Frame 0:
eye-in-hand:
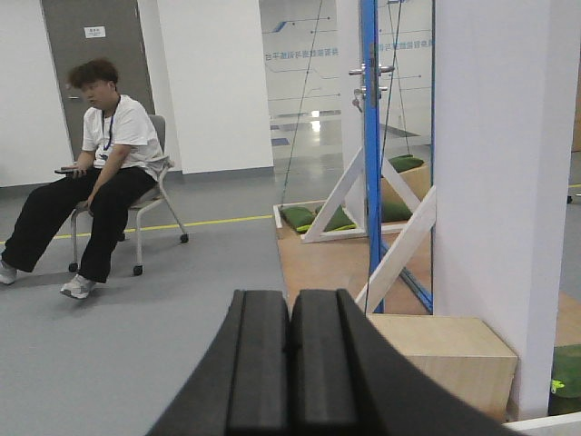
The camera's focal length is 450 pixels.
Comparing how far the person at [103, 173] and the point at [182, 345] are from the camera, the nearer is the point at [182, 345].
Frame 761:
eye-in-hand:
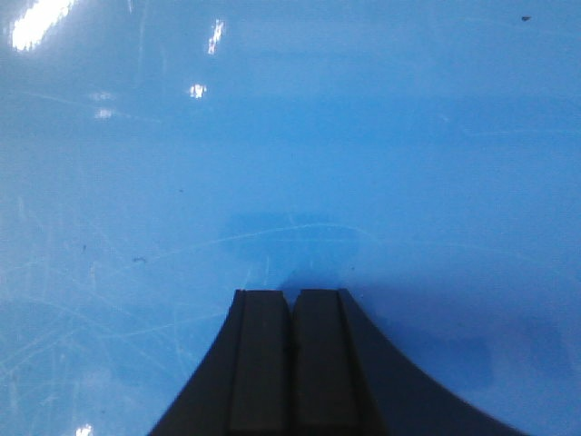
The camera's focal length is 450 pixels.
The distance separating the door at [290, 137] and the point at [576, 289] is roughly 0.3ft.
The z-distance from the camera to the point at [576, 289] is 0.4ft.
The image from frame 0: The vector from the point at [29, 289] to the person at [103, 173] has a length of 2.7ft.
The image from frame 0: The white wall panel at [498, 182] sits 4.1ft from the camera.
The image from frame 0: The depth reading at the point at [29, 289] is 8.6ft.
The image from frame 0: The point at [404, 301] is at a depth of 6.9ft.
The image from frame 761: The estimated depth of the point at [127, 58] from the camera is 0.4ft.
